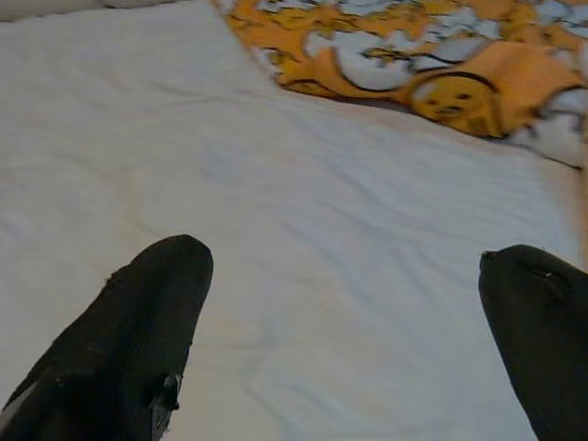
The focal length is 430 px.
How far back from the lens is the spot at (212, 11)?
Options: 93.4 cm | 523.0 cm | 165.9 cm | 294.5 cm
93.4 cm
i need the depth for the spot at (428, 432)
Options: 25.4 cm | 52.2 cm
25.4 cm
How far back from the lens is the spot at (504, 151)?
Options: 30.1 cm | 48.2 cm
48.2 cm
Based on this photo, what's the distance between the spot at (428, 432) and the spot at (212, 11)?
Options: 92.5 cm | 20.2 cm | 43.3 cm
92.5 cm
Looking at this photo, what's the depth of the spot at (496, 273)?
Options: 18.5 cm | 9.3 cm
9.3 cm
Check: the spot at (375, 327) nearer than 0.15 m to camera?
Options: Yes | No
No
